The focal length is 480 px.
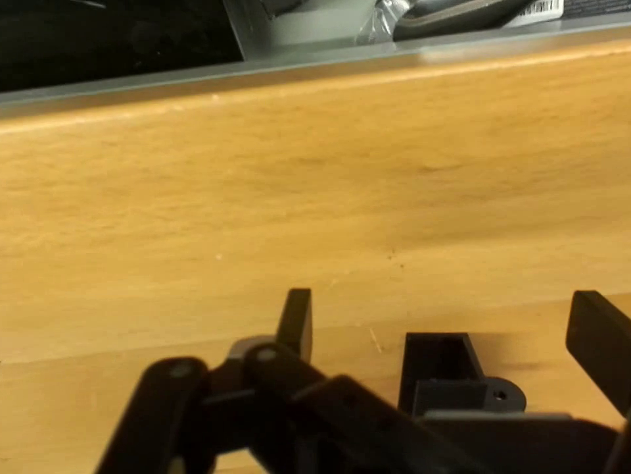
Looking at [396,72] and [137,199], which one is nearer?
[396,72]

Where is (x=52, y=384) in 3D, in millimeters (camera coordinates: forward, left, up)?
(255, 133, -75)

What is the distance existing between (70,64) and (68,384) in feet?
0.573

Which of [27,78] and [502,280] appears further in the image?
[27,78]

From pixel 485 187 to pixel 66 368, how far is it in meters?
0.219

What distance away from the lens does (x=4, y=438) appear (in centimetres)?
27.5

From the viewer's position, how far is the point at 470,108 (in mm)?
181

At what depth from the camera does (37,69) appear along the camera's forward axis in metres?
0.285

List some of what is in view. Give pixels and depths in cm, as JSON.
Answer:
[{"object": "worktop", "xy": [191, 217], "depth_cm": 20.7}]

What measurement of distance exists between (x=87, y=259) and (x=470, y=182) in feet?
0.551

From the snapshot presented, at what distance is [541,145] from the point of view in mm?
187

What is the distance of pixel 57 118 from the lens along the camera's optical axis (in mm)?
189

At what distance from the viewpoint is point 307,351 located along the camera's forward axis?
13.9cm

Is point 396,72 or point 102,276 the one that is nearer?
point 396,72

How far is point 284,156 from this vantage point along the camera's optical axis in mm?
192

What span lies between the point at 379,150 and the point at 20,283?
0.169 m

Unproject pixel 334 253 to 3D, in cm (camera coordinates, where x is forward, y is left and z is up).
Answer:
(21.4, -0.9, -0.7)

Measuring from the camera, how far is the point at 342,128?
186 mm
